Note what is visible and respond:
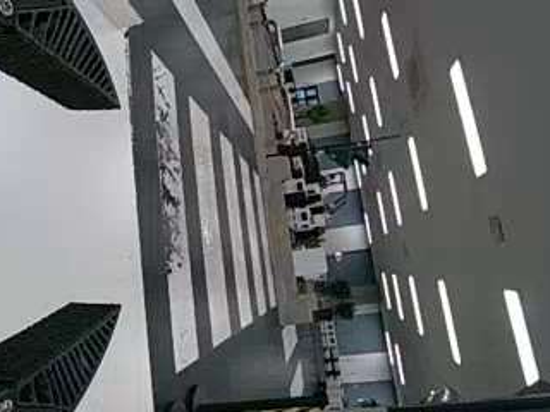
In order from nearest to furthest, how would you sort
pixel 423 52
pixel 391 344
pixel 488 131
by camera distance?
pixel 488 131, pixel 423 52, pixel 391 344

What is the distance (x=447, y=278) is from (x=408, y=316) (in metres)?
3.994

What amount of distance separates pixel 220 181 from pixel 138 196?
189.5 centimetres

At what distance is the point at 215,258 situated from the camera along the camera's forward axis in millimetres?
3439

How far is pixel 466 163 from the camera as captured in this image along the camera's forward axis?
14.278 feet

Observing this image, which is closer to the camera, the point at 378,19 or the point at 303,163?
the point at 378,19

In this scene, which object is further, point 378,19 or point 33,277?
point 378,19

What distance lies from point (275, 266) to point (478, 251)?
3.317 meters

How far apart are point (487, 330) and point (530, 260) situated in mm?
1608

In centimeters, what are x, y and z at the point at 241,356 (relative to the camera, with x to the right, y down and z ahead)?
(-34.8, 153.6, 379.5)

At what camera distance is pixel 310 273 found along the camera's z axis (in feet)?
29.208

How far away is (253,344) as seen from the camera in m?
4.359

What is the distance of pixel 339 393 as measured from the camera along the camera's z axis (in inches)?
460.90

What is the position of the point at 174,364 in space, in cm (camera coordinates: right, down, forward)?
(-63.0, 99.3, 229.3)

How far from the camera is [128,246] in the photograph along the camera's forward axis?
575 mm

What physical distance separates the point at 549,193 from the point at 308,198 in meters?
7.186

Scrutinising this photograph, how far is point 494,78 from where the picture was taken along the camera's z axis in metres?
3.436

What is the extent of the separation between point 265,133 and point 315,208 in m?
3.352

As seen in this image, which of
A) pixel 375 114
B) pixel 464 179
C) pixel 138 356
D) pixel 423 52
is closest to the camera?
pixel 138 356

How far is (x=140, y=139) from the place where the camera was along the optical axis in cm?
229.8

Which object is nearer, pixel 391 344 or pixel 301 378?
pixel 301 378

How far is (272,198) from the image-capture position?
286.65 inches

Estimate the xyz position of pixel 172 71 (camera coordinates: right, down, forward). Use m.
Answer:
(-0.867, -1.141, 3.093)
